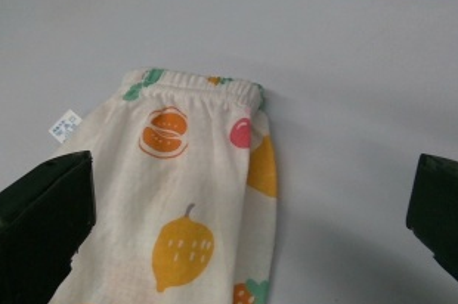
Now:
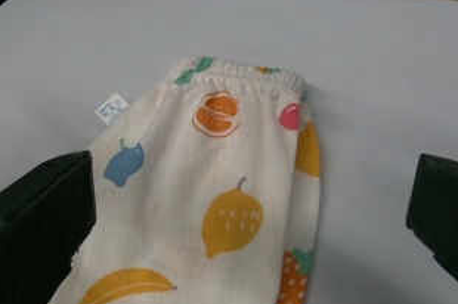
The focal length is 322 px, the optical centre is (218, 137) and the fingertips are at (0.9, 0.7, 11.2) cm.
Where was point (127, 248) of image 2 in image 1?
[75, 284]
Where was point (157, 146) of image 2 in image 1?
[104, 171]
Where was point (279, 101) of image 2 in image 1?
[230, 115]
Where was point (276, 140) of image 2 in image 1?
[226, 160]
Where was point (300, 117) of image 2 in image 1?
[255, 130]
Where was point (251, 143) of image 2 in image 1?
[200, 165]
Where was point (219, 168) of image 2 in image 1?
[169, 193]
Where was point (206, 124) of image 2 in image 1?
[152, 145]
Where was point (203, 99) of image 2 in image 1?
[149, 117]
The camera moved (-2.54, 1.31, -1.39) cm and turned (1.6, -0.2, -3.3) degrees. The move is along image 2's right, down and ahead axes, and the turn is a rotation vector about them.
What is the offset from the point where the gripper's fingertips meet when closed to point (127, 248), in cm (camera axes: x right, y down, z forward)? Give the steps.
Same point in image 1: (75, 284)
Lens distortion: small
Without the rotation = (75, 284) rotated by (-1.6, 0.2, 3.3) degrees = (66, 286)
Disparity in x = 66 - 127 = -61 px
Pixels from centre = 66 - 218 = -152 px
Depth = (focal length * move right - pixels from centre * move ahead) / disparity = (322 * (-2.54) - (-152) * (-1.39)) / (-61) = (-817.88 - 211.28) / (-61) = -1029.16 / (-61) = 16.9 cm
Right of the camera = (x - centre x) * depth / focal length = (127 - 218) * 16.9 / 322 = -4.8 cm
Down from the camera = (y - centre y) * depth / focal length = (248 - 137) * 16.9 / 322 = 5.8 cm
From the fingertips = (right, down, depth) - fingertips = (-4.8, 5.8, 16.9) - (0.9, 0.7, 11.2) = (-5.7, 5.1, 5.7) cm
Would the fingertips close on that exact spot? no
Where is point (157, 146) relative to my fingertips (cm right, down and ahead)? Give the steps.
Same point in image 1: (104, 171)
Lens distortion: small
Without the rotation = (104, 171) rotated by (-1.6, 0.2, 3.3) degrees = (103, 173)
Disparity in x = 103 - 157 = -54 px
Pixels from centre = 103 - 218 = -115 px
Depth = (focal length * move right - pixels from centre * move ahead) / disparity = (322 * (-2.54) - (-115) * (-1.39)) / (-54) = (-817.88 - 159.85) / (-54) = -977.73 / (-54) = 18.1 cm
Right of the camera = (x - centre x) * depth / focal length = (157 - 218) * 18.1 / 322 = -3.4 cm
Down from the camera = (y - centre y) * depth / focal length = (146 - 137) * 18.1 / 322 = 0.5 cm
From the fingertips = (right, down, depth) - fingertips = (-3.4, 0.5, 18.1) - (0.9, 0.7, 11.2) = (-4.3, -0.2, 6.9) cm
Would the fingertips close on that exact spot? no
